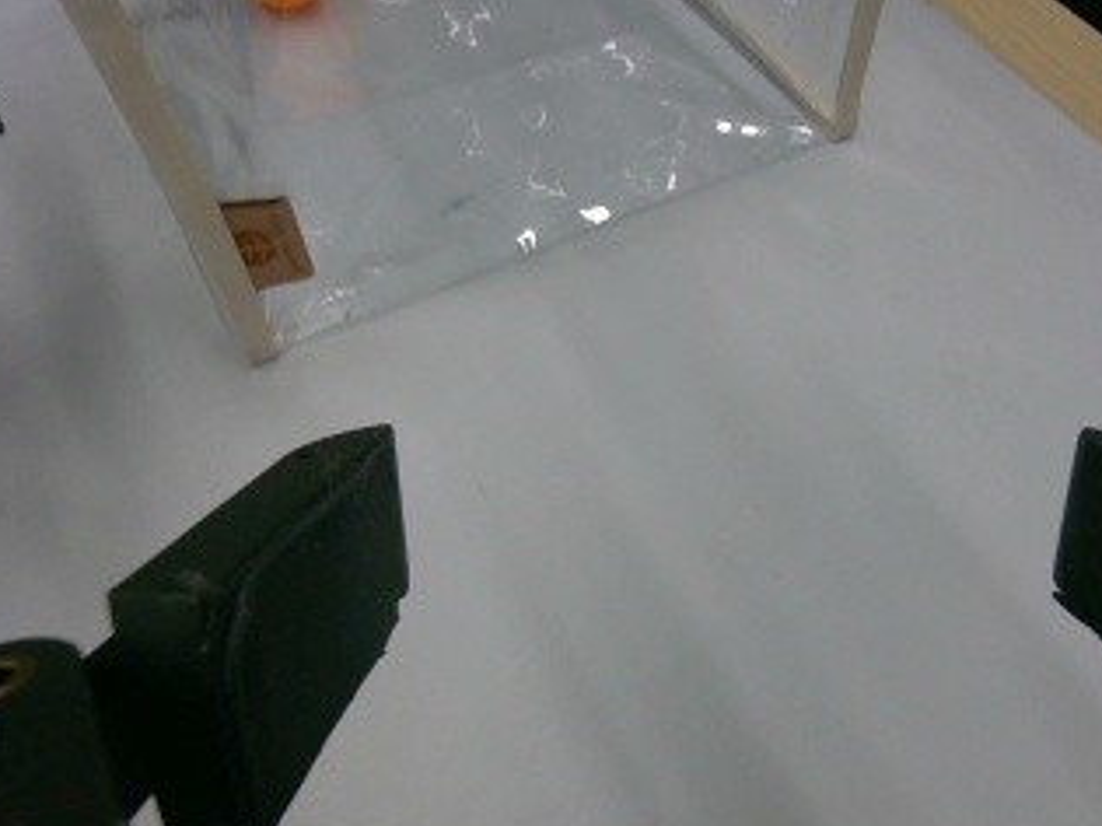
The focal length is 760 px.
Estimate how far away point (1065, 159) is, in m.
0.324
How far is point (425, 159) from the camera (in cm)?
30.1
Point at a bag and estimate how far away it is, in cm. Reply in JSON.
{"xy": [505, 138], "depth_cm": 31.0}
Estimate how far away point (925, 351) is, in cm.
26.8
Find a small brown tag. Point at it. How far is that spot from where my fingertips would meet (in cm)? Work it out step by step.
Where the fingertips would meet: at (727, 460), depth: about 11.2 cm
Small brown tag: at (264, 243), depth: about 21.9 cm
Ahead = object depth - fingertip depth = 21.9 - 11.2 = 10.7 cm
Right of the fingertips: about -12.5 cm
Down from the fingertips: about -5.6 cm
Distance = sqrt(ahead^2 + right^2 + down^2) = sqrt(10.7^2 + (-12.5)^2 + (-5.6)^2) = 17.4 cm
